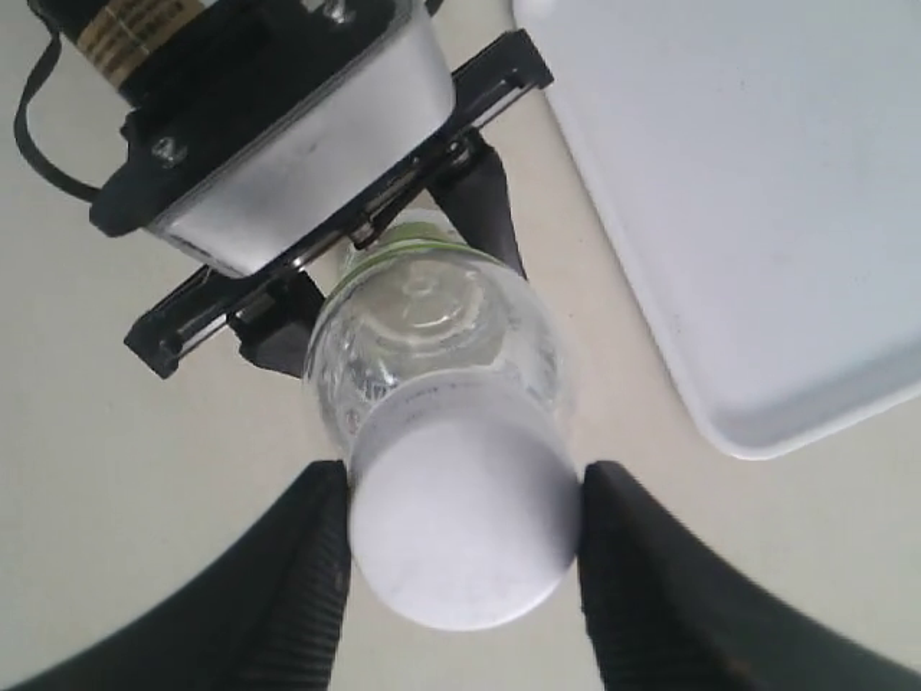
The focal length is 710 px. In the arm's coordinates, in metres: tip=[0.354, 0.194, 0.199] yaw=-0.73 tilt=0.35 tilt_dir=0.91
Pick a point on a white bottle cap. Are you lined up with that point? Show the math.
White bottle cap: at (461, 520)
Where the gripper would land: (464, 384)
Error right in the image ≈ -0.001 m
Error up in the image ≈ 0.007 m (as if seen from straight overhead; perspective puts the point's pixel below the landing spot)
Image right, in the arm's axes = (cos(yaw), sin(yaw)) = (cos(-0.73), sin(-0.73)) = (0.745, -0.667)
Image up, in the arm's axes = (-sin(yaw), cos(yaw)) = (0.667, 0.745)
Move = error right · image right + error up · image up = -0.001 · (0.745, -0.667) + 0.007 · (0.667, 0.745) = (0.004, 0.006) m
New position = tip + move = (0.354, 0.194) + (0.004, 0.006) = (0.358, 0.200) m
Length of the move = √(0.004² + 0.006²) = 0.007 m
Lined up (within 0.02 m)? 0.007 < 0.02, so yes
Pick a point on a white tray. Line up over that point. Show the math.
White tray: at (749, 189)
Where the gripper would land: (464, 384)
Error right in the image ≈ 0.136 m
Error up in the image ≈ 0.097 m
Image right, in the arm's axes = (cos(yaw), sin(yaw)) = (cos(-0.73), sin(-0.73)) = (0.745, -0.667)
Image up, in the arm's axes = (-sin(yaw), cos(yaw)) = (0.667, 0.745)
Move = error right · image right + error up · image up = 0.136 · (0.745, -0.667) + 0.097 · (0.667, 0.745) = (0.166, -0.018) m
New position = tip + move = (0.354, 0.194) + (0.166, -0.018) = (0.520, 0.176) m
Length of the move = √(0.166² + (-0.018)²) = 0.167 m
Lined up before moving (within 0.02 m)? 0.167 ≥ 0.02, so no
